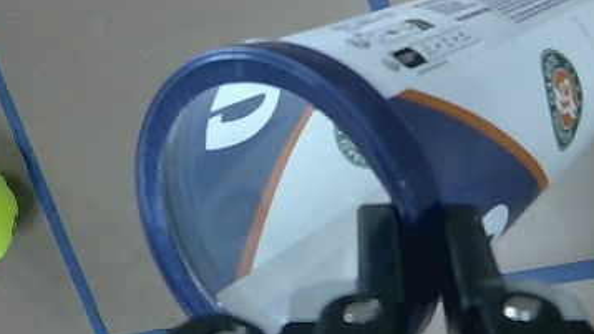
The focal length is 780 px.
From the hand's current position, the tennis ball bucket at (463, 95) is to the right.
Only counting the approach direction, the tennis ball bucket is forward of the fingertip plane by 25 millimetres.
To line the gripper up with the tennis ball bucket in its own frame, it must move 26 millimetres up.
